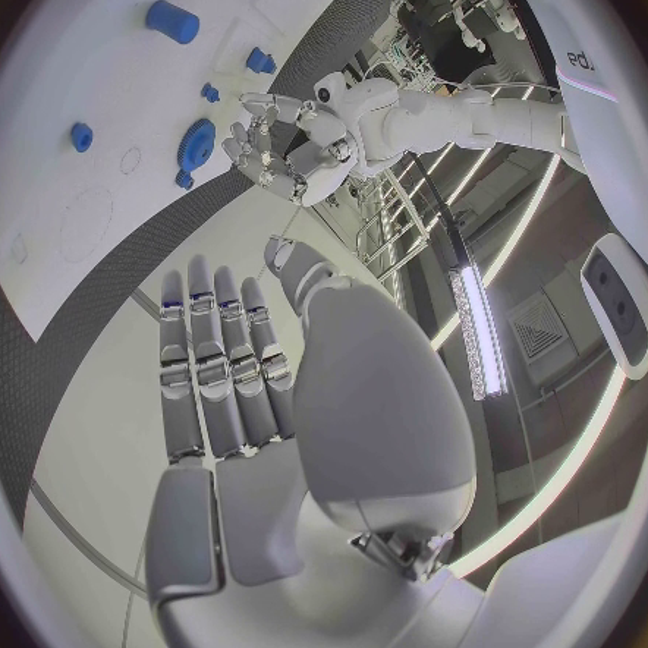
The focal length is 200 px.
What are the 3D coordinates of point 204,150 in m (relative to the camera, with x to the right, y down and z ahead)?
(-0.148, -0.174, 0.181)

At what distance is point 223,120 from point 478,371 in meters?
0.765

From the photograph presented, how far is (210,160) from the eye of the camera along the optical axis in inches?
9.43

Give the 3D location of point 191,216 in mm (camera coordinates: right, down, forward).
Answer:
(-260, -170, 312)

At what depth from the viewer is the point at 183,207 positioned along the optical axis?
26.5cm

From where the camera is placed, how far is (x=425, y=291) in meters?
2.194

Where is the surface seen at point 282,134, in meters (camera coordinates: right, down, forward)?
(-0.114, -0.428, 0.448)

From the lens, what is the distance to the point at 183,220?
29.4cm

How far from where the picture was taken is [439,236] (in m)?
2.252

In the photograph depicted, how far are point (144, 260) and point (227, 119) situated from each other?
22.0 cm

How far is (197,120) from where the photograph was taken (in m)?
0.150

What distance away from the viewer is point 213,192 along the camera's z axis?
33.9 centimetres

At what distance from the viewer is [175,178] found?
0.610 feet

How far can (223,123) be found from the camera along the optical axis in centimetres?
19.8
